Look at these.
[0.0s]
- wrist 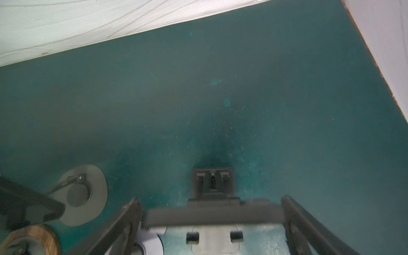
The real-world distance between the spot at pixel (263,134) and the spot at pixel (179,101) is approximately 15.9 cm.
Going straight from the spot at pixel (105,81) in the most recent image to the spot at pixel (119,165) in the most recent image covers 14.9 cm.
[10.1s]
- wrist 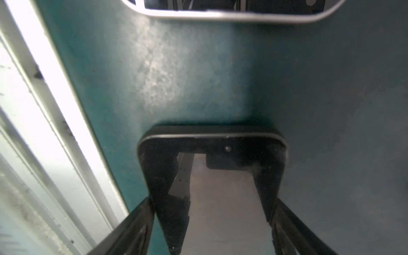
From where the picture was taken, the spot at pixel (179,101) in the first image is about 26.1 cm away.
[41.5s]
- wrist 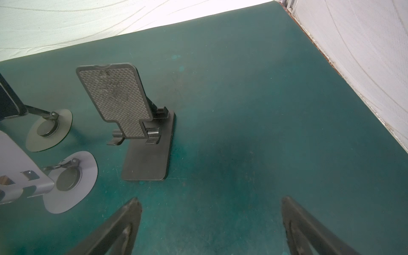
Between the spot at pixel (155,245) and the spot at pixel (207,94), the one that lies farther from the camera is the spot at pixel (207,94).
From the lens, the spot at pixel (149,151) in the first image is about 24.5 cm away.
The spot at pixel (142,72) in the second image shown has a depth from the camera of 6.2 cm.
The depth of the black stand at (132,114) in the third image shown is 18.3 cm.
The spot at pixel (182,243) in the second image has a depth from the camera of 10.3 cm.
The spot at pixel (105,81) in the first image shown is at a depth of 26.8 cm.
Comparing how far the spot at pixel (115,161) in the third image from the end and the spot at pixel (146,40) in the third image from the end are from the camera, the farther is the spot at pixel (146,40) in the third image from the end.
